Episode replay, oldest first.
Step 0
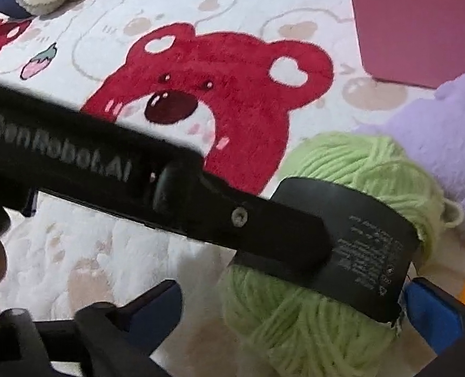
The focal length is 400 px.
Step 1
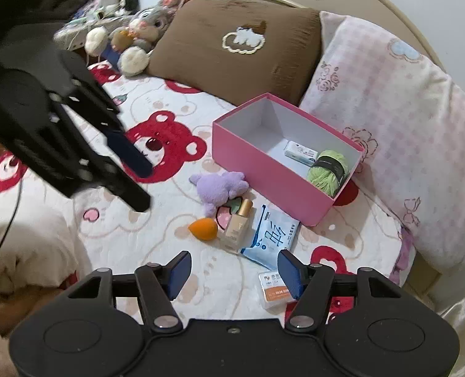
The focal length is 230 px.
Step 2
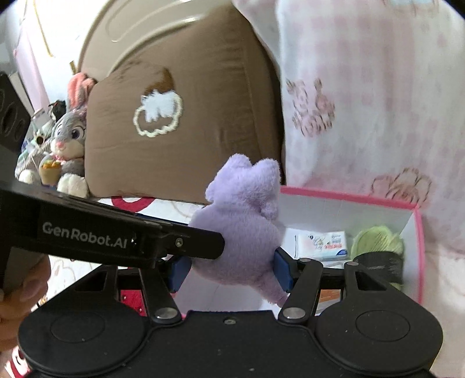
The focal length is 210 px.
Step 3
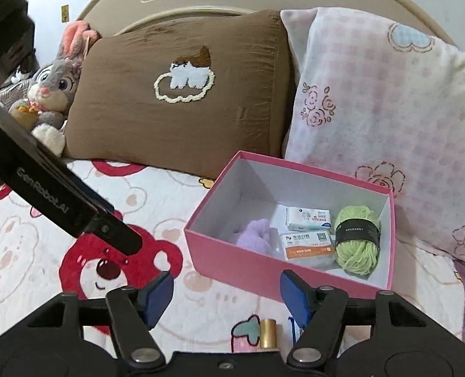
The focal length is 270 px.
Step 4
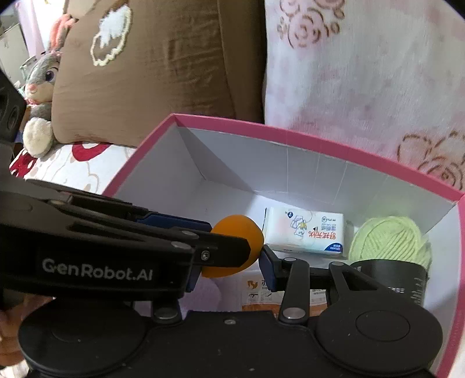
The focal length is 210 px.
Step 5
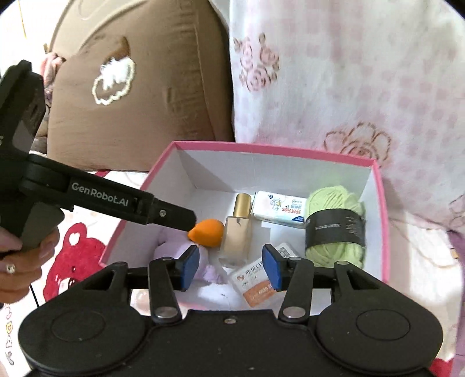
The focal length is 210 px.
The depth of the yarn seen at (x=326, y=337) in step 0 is 5.1 inches.
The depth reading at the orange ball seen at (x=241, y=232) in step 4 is 5.2 inches.
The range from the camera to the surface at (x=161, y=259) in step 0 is 9.4 inches.
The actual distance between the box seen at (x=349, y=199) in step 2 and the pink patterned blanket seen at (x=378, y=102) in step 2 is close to 5.2 inches.
